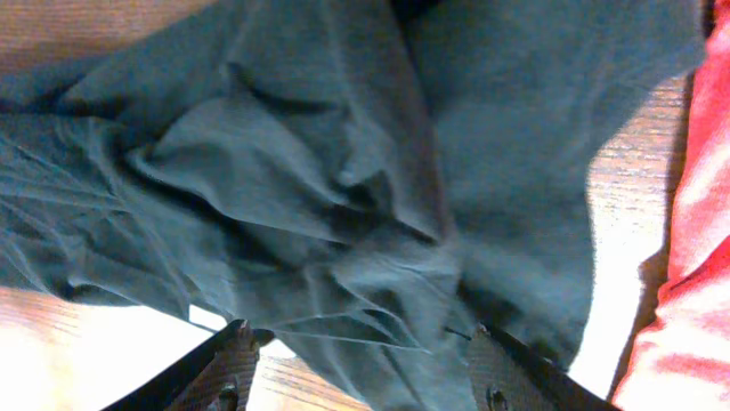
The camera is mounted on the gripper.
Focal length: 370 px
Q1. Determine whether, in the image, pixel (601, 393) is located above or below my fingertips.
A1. below

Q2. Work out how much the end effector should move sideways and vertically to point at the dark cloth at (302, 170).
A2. left 2.8cm, then up 1.4cm

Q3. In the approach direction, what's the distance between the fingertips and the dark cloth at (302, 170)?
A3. 9.1cm

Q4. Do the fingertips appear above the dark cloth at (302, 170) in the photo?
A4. no

